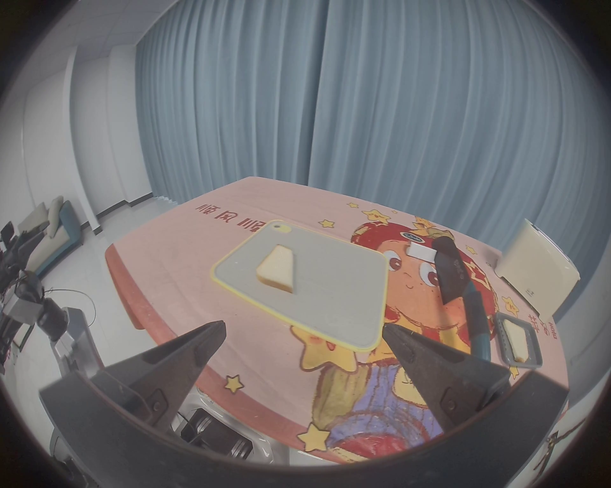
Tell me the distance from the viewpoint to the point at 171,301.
approx. 0.186 meters

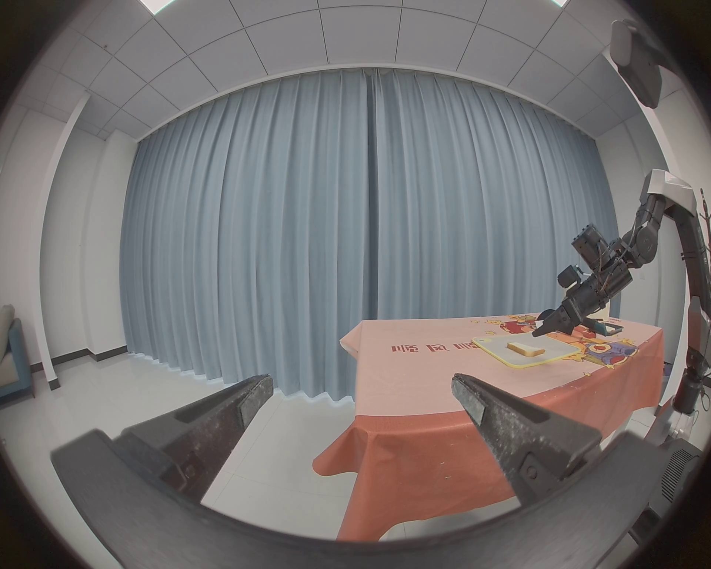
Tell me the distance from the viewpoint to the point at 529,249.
approx. 1.221 meters

